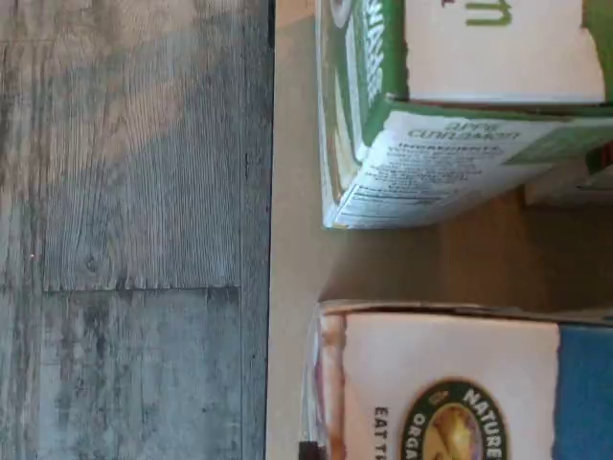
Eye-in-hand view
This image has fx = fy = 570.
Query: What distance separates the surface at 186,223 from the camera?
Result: 397 millimeters.
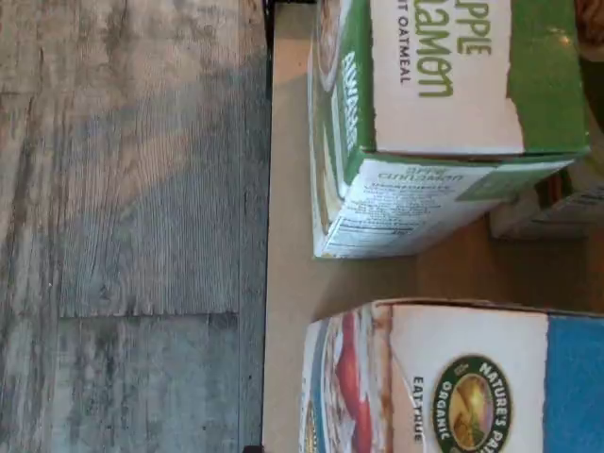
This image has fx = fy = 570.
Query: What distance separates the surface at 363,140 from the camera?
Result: 156 millimeters.
